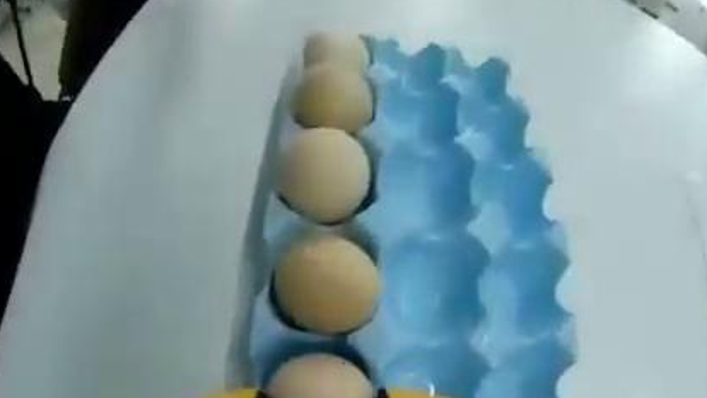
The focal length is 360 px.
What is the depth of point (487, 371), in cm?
12.5
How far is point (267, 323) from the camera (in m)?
0.133
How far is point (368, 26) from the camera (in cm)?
27.3
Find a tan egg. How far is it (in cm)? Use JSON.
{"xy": [327, 284], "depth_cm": 12.4}
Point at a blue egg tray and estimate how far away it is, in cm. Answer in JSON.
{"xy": [472, 327], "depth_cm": 13.2}
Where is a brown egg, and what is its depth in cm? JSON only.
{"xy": [327, 48], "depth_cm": 18.8}
